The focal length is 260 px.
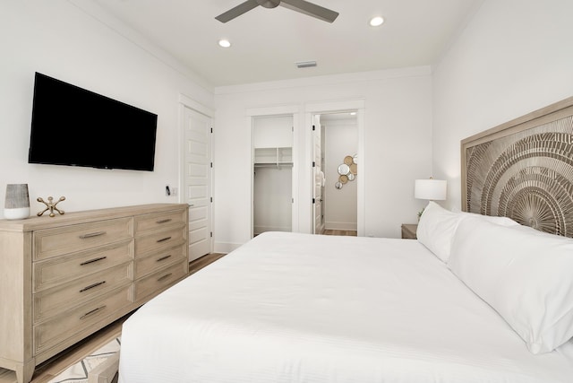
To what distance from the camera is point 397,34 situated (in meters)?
2.84

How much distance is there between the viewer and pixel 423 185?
2871 mm

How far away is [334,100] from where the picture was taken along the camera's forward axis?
393cm

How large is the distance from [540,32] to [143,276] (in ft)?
11.3

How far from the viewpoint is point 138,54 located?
2875mm

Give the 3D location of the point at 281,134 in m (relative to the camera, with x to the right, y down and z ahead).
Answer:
(-0.10, -1.16, 5.30)

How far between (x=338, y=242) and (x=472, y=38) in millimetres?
2266

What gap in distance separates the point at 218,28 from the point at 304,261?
8.43 feet

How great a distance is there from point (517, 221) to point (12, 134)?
347cm

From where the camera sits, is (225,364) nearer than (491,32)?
Yes

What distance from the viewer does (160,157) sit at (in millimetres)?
3240

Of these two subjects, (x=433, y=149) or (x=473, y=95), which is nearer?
(x=473, y=95)

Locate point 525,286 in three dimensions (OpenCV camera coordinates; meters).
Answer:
(0.84, 0.33, 0.90)

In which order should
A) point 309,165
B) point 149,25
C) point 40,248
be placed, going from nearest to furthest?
point 40,248
point 149,25
point 309,165

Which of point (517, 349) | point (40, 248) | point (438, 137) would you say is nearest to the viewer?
point (517, 349)

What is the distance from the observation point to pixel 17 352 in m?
1.53

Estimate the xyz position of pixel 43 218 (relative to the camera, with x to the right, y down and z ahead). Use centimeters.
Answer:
(-170, 19, 179)

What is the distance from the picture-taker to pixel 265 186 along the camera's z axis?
580cm

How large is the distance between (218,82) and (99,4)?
6.24 feet

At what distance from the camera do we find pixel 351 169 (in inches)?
246

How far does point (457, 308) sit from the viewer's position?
1.08 metres

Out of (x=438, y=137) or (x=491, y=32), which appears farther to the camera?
(x=438, y=137)

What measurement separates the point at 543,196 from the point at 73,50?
3.59 metres
